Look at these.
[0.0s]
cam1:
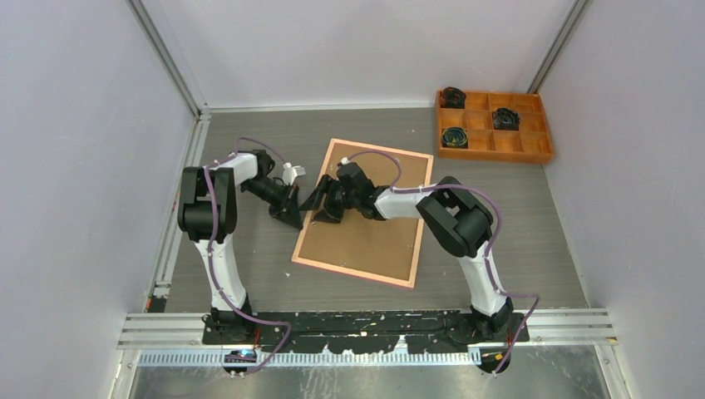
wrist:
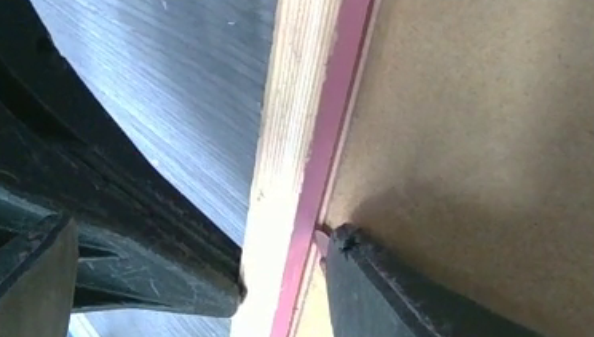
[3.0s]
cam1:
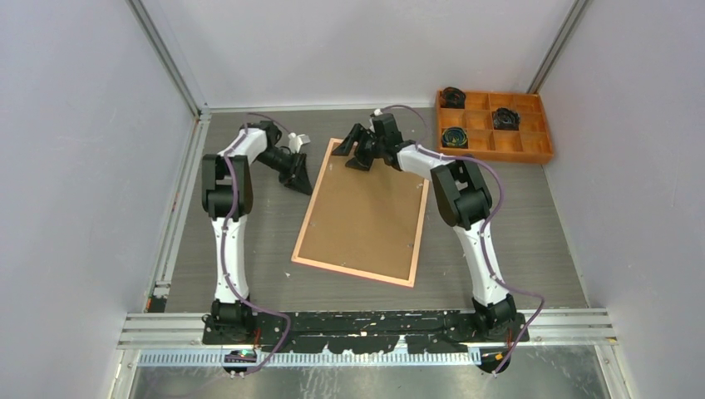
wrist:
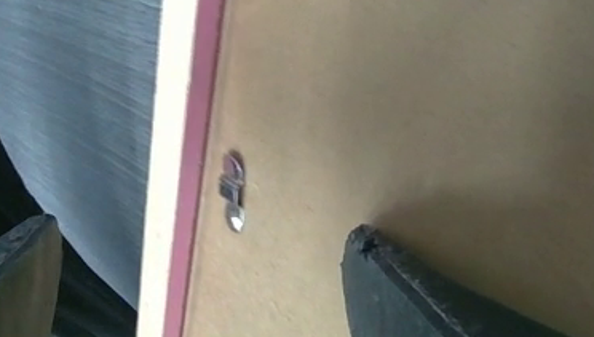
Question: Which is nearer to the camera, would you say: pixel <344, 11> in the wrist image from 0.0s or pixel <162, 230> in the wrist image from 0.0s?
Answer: pixel <344, 11> in the wrist image from 0.0s

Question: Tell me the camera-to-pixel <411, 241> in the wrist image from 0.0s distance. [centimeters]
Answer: 13.4

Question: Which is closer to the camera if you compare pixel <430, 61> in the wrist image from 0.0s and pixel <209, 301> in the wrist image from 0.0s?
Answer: pixel <430, 61> in the wrist image from 0.0s

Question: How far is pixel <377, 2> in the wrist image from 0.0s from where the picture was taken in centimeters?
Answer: 11.7

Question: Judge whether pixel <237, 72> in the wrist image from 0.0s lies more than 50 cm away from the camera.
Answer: no

